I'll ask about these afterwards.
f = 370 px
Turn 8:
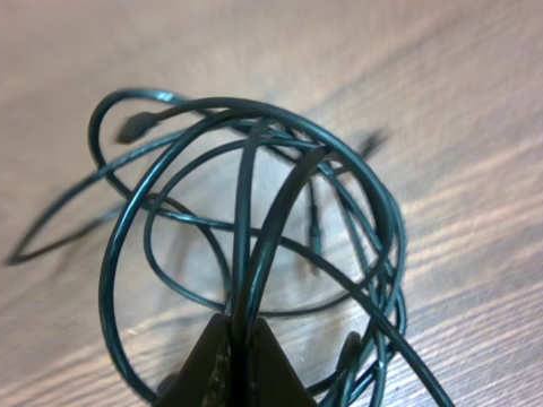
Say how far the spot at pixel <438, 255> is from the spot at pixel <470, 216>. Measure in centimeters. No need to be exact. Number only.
4

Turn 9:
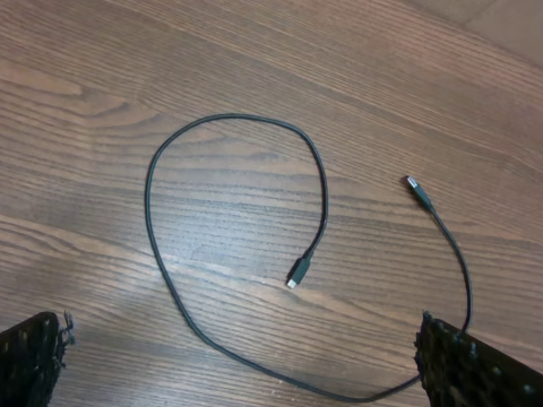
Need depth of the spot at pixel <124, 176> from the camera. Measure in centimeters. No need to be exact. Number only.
31

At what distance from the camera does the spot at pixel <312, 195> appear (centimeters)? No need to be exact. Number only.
37

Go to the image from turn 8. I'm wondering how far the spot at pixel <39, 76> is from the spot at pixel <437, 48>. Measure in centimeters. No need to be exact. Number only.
33

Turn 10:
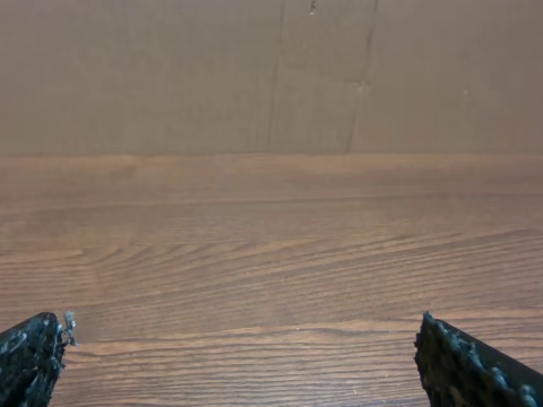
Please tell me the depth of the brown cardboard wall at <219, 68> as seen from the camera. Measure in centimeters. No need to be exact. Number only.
56

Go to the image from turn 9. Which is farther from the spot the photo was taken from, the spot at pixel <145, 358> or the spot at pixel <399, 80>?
spot at pixel <399, 80>

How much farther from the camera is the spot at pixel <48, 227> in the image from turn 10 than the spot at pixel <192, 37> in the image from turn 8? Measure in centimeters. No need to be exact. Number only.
10

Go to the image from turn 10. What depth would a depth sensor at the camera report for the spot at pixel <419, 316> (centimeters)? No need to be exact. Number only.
34

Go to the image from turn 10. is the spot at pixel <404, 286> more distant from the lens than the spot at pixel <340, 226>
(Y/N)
N

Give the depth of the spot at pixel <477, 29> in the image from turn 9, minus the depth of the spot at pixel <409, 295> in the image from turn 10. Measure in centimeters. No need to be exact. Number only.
14

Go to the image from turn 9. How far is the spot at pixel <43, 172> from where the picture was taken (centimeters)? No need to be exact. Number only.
28

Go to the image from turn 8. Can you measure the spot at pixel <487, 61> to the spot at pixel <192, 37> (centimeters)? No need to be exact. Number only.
24

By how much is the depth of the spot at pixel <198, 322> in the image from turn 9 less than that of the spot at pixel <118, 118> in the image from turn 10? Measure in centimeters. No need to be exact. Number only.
25

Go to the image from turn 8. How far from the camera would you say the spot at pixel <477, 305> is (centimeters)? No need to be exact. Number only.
26

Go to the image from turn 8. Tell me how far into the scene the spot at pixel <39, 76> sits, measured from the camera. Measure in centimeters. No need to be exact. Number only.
29

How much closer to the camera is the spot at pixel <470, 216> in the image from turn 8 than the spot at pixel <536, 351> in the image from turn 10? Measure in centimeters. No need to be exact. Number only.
4

